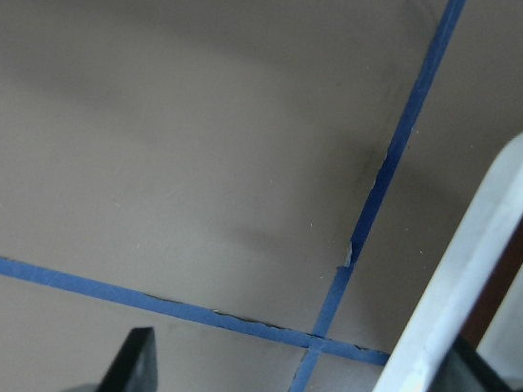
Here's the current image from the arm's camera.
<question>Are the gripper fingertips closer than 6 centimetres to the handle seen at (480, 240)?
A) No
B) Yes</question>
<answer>A)</answer>
